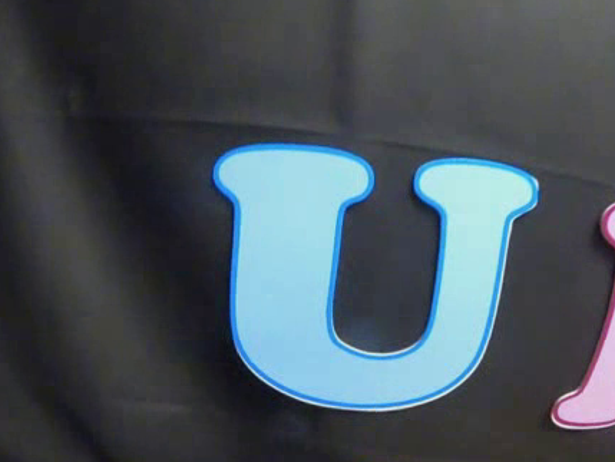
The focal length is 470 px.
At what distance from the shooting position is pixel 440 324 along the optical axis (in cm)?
45.8

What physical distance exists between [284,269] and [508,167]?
0.267m

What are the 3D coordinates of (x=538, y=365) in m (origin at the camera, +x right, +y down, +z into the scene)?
(0.260, 0.158, 0.440)

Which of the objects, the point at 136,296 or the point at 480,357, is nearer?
the point at 480,357

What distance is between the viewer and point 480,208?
0.447 metres

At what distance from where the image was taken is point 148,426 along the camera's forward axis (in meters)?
0.498

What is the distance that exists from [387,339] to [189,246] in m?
0.246

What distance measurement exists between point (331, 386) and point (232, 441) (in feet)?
0.486

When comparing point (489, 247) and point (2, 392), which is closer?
point (489, 247)

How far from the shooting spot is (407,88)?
45.4 cm

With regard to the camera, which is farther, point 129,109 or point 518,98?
point 129,109

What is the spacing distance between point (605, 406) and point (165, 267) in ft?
1.844

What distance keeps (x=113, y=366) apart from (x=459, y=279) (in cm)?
41.7

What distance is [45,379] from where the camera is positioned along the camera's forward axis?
0.505 m

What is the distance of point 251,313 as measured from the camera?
488mm

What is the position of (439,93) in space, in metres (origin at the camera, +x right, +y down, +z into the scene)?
(0.141, -0.163, 0.448)

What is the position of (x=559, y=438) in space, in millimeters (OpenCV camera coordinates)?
(313, 264, 434)

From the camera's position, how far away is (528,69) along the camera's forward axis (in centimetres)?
42.6

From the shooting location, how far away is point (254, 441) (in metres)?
0.488

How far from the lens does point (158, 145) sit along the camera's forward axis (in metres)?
0.501

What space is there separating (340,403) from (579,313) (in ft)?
0.951
